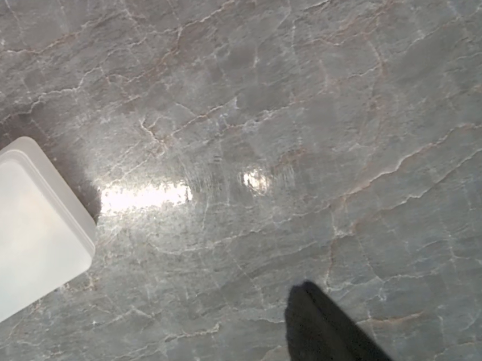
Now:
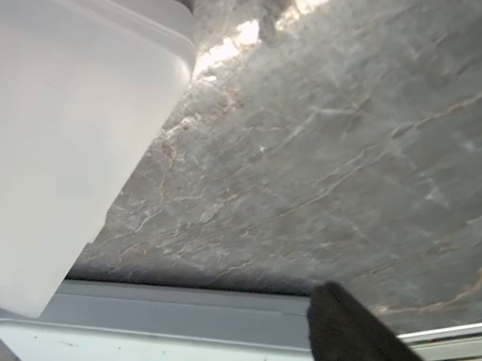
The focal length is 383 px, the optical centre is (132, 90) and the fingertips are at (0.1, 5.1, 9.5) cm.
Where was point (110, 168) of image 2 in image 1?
[8, 297]
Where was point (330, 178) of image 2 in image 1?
[124, 358]
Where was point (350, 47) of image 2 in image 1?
[161, 279]
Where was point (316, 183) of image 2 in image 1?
[114, 359]
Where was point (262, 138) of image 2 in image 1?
[97, 315]
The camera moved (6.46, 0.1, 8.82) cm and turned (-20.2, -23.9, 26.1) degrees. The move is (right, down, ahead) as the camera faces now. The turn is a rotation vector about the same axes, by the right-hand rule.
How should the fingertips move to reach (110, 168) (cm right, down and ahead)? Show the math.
Same point in image 1: (8, 297)
Lens distortion: small
Corrected for the turn = (8, 297) rotated by (20.2, 23.9, -26.1) degrees = (235, 142)
Shift in x = 235 − 110 = 125 px
Pixels from centre = 235 − 132 = 103 px
Depth = (focal length × move right − pixels from centre × move ahead) / shift = (383 × 6.46 − 103 × 8.82) / 125 = (2474.18 − 908.46) / 125 = 1565.72 / 125 = 12.5 cm
Right of the camera = (x − centre x) × depth / focal length = (110 − 132) × 12.5 / 383 = -0.7 cm
Down from the camera = (y − centre y) × depth / focal length = (168 − 90) × 12.5 / 383 = 2.5 cm
Offset = (right, down, depth) − fingertips = (-0.7, 2.5, 12.5) − (0.1, 5.1, 9.5) = (-0.8, -2.6, 3.0) cm
Between the fingers? no
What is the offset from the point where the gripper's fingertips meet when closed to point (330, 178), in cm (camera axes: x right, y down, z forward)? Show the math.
Same point in image 1: (124, 358)
Lens distortion: small, but non-square pixels can throw off triangulation
Depth by eye ≈ 15.4 cm
Right of the camera ≈ 8.0 cm
Down from the camera ≈ 3.3 cm
Offset = (right, down, depth) − fingertips = (8.0, 3.3, 15.4) − (0.1, 5.1, 9.5) = (7.9, -1.8, 5.9) cm
Between the fingers? no
